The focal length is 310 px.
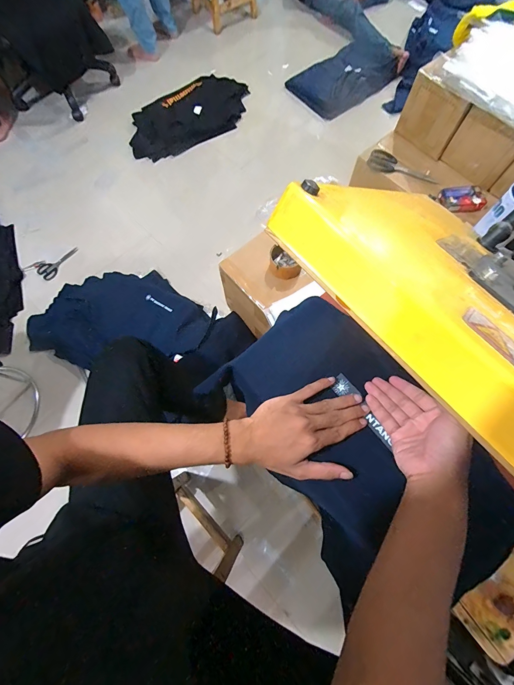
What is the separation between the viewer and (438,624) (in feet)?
0.896

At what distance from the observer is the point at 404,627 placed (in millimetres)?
276

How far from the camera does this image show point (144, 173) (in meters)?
1.690

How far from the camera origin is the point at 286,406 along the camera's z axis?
0.405 meters

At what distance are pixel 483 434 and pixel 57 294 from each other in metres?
1.662

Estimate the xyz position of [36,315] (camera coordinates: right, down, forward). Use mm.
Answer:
(-988, -120, 1374)

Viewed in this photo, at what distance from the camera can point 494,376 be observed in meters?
0.168

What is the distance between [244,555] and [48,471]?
86.9 cm

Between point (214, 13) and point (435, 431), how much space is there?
7.992 feet

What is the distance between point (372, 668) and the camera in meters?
0.270

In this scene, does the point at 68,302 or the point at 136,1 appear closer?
the point at 68,302

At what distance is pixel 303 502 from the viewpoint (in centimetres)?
106.1

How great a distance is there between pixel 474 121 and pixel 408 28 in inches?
69.68

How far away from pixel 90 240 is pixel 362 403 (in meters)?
1.960

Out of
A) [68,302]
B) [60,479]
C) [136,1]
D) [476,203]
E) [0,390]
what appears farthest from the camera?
[136,1]

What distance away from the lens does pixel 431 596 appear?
0.282 meters

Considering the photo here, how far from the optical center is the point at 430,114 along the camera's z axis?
75.0 cm

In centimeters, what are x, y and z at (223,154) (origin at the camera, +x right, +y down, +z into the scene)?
(-19.0, -105.7, 172.2)

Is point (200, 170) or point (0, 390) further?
point (200, 170)

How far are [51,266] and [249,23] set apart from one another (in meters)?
1.827

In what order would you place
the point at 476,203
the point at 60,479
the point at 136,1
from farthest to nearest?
the point at 136,1 > the point at 476,203 > the point at 60,479

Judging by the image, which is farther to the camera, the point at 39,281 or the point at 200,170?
the point at 200,170

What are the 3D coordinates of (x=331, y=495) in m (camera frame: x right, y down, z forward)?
(0.195, 0.403, 0.804)
